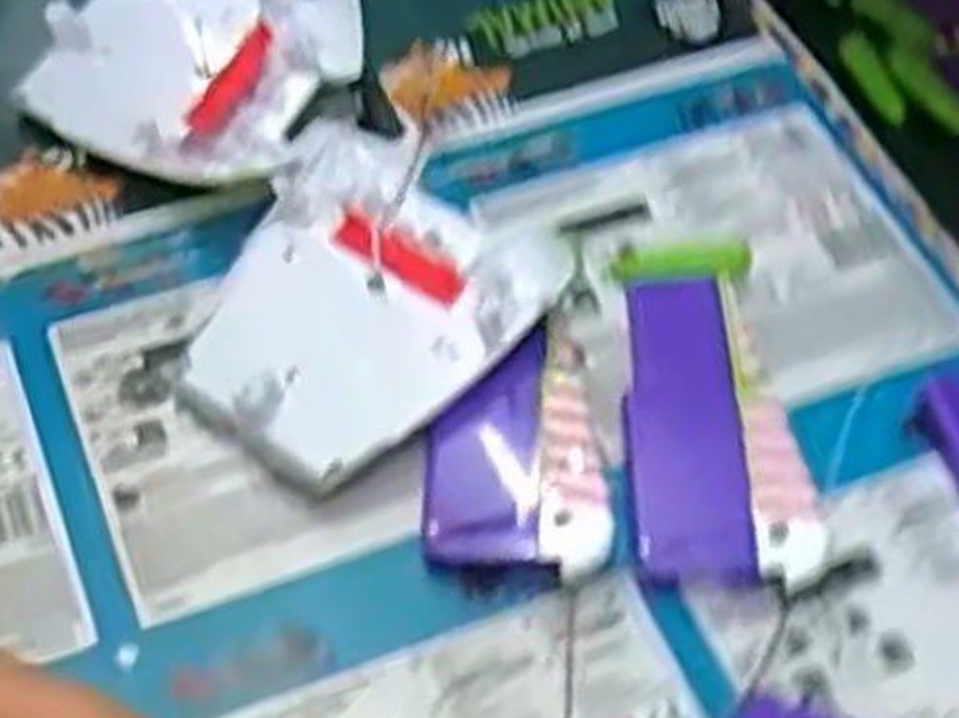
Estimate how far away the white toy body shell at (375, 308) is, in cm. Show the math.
Edges: (424, 141), (213, 428)
Actual span ≈ 11.2 cm
Span in the image = √((424 − 213)² + (428 − 141)²) = 356 px
Focal length ≈ 1450 px
Distance from the camera = focal length × actual span ÷ span in the image = 1450 × 11.2 ÷ 356 = 45.6 cm
